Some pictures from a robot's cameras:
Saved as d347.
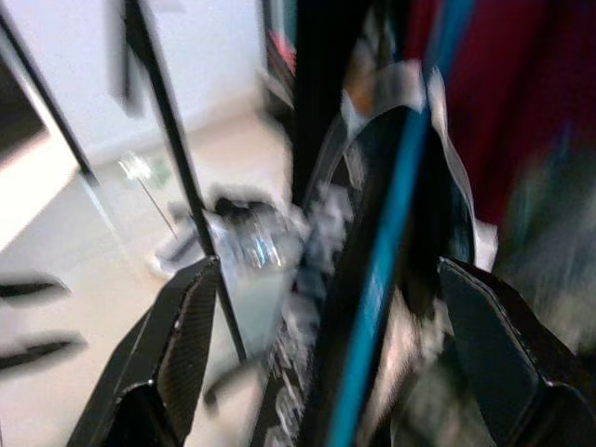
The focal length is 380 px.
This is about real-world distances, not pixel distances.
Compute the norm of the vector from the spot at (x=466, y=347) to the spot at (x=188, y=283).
Roughly 2.8 in in a straight line.
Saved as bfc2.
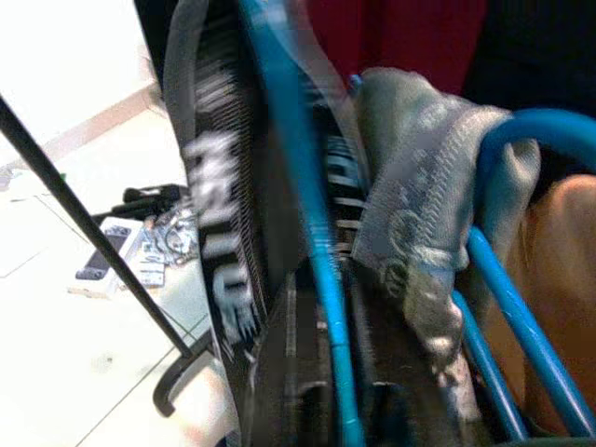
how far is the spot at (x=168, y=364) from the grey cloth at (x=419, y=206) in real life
My estimate is 33.1 in.
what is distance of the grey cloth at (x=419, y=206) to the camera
Roughly 4.1 in.
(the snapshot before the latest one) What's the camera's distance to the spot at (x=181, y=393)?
3.1 in.
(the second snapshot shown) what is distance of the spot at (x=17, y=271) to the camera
Somewhere near 38.0 in.
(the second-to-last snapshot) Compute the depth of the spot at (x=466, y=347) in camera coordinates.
Depth: 3.7 in.
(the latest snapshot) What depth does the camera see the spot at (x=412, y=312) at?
Roughly 4.0 in.
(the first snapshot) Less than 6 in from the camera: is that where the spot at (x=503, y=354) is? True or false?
True
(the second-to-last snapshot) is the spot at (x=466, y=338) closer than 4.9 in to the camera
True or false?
True
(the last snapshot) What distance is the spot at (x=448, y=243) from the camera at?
The spot at (x=448, y=243) sits about 4.0 in away.
